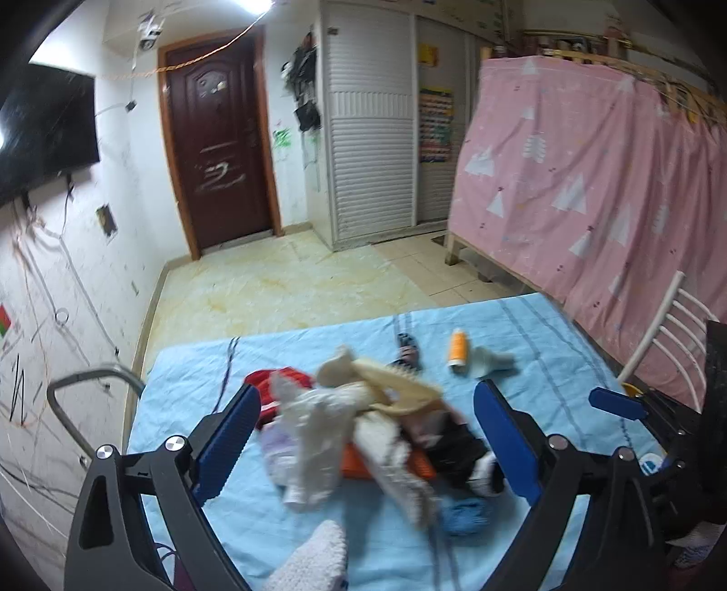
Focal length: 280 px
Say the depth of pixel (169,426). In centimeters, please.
Around 22.3 cm.
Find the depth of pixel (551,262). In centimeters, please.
About 118.7 cm from the camera.
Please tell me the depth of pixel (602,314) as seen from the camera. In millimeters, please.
It's 952 mm away.
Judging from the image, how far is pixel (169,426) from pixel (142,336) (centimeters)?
The distance is about 162.1 cm.
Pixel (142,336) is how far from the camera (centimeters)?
That's 133.0 cm.
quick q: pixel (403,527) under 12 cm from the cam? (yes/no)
no
